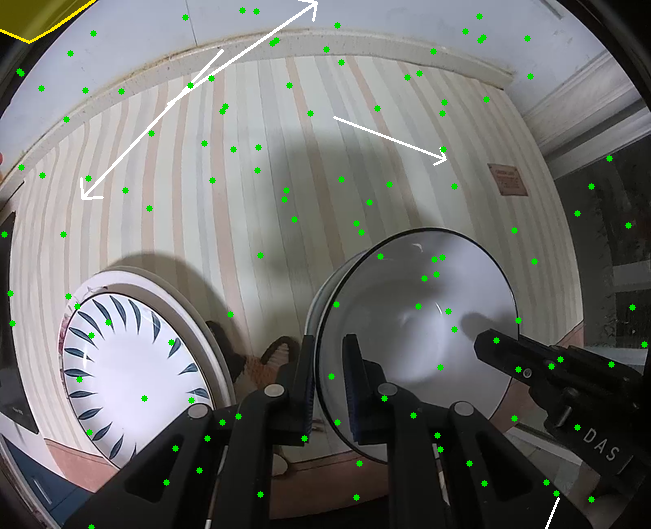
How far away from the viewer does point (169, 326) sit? Estimated at 14.7 centimetres.
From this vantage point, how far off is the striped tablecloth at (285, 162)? The camera is 21.6 centimetres from the striped tablecloth at (285, 162).
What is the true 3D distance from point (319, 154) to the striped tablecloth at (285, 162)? 3.4 centimetres or so.
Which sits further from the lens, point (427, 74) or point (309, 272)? Point (427, 74) sits farther back.
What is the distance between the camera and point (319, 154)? Looks like 22.1 centimetres.
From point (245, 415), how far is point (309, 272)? Just about 15.2 centimetres.
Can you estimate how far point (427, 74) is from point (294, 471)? Around 53.3 centimetres.
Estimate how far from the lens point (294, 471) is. That's 18.0 centimetres.
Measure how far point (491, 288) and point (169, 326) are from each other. roughly 20.4 centimetres
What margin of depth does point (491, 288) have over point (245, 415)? 5.4 centimetres farther.
